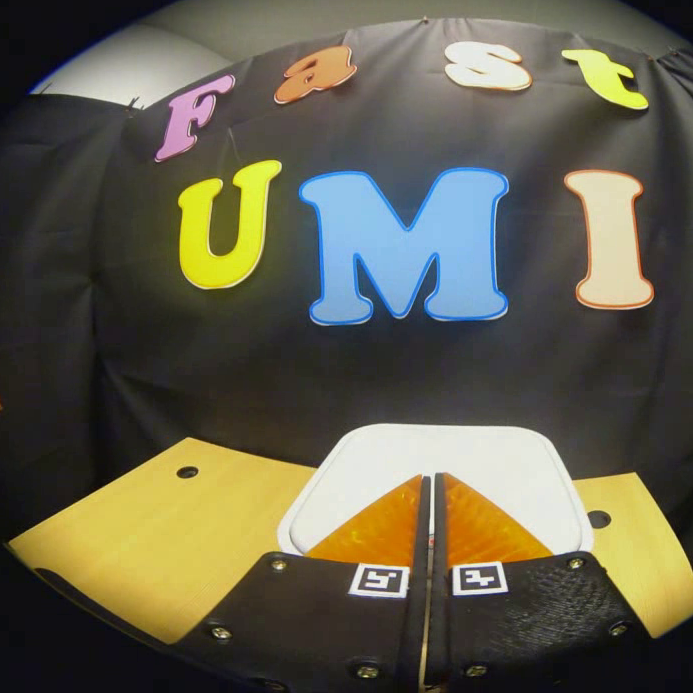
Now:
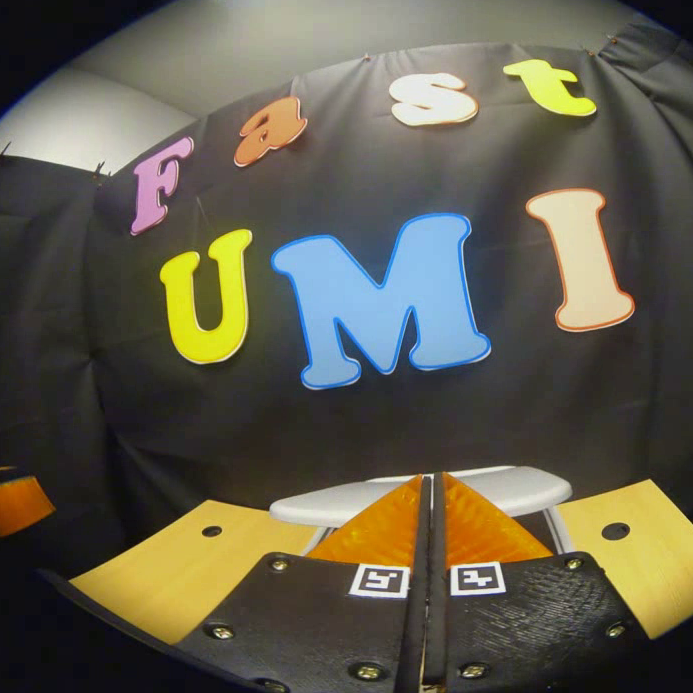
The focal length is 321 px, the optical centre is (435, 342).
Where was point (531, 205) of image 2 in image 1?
[570, 179]
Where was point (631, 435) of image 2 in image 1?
[625, 422]
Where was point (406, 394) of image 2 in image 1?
[413, 343]
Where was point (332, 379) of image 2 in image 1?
[341, 316]
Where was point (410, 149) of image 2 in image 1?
[458, 107]
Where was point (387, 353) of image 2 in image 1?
[403, 297]
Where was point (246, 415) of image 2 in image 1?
[243, 348]
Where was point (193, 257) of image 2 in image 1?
[216, 183]
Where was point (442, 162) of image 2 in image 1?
[490, 122]
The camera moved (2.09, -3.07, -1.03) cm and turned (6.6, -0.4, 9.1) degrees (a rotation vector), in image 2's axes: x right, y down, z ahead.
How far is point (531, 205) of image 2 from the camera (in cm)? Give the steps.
In image 1: (570, 179)
Lens distortion: too large to triangulate
Depth ≈ 50.6 cm
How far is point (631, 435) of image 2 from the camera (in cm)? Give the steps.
In image 1: (625, 422)
Lens distortion: too large to triangulate
Depth ≈ 53.7 cm
